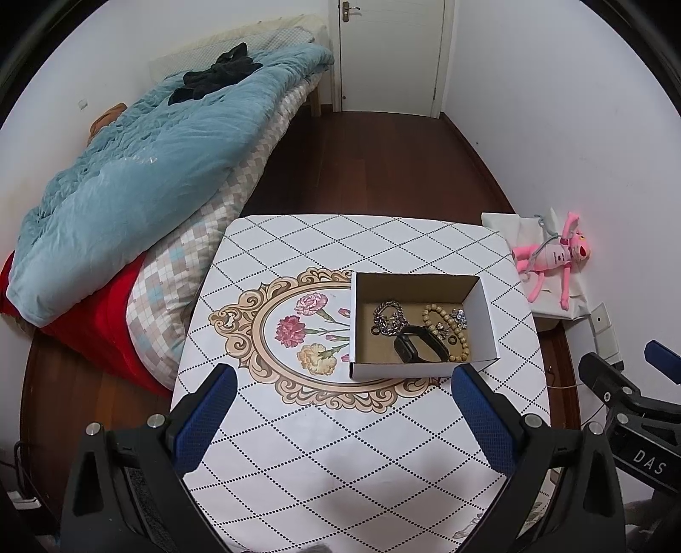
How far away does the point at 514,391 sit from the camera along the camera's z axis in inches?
11.69

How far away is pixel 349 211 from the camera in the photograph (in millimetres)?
1133

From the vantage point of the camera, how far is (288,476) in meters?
0.251

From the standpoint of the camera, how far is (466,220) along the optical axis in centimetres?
112.0

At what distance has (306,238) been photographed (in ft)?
1.473

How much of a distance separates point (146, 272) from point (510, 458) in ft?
1.692

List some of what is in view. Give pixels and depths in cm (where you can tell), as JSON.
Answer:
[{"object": "small white cardboard box", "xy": [400, 370], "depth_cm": 28.3}, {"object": "black wristband", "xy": [419, 347]}, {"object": "silver chain", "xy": [390, 319]}, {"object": "blue quilt", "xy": [141, 170], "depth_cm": 34.1}, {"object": "flower medallion", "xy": [298, 336], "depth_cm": 35.3}, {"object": "table", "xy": [324, 460], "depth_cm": 26.4}]

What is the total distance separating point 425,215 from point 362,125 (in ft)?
3.470

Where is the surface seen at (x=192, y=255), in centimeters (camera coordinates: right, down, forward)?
(-28.4, -6.2, 43.3)

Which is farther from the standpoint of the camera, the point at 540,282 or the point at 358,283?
the point at 540,282

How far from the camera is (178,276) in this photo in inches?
15.88

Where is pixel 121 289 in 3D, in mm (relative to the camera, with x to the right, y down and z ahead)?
(-382, 0, 330)

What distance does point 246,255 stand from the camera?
43.2 centimetres

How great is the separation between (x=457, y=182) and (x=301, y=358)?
4.477 feet

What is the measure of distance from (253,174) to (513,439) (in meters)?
0.727

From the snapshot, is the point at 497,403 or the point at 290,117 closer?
the point at 497,403

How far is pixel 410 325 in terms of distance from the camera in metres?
0.333

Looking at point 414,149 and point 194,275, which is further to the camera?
point 414,149
